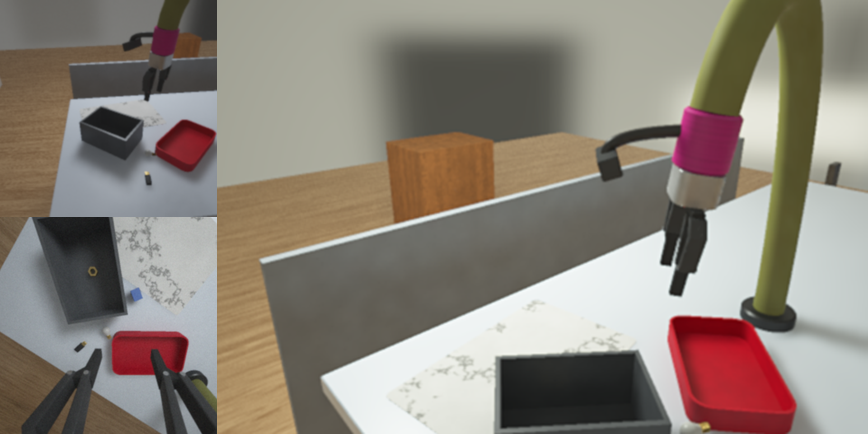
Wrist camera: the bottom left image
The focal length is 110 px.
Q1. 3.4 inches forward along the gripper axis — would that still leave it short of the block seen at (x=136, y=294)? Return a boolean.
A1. true

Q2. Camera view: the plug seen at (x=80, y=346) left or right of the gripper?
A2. left

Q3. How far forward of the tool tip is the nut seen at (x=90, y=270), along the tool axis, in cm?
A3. approximately 19 centimeters

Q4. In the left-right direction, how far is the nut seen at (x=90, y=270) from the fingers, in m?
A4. left: 0.09 meters

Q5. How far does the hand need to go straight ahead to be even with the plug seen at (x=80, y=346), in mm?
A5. approximately 164 millimeters

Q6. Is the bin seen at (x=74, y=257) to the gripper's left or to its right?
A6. left

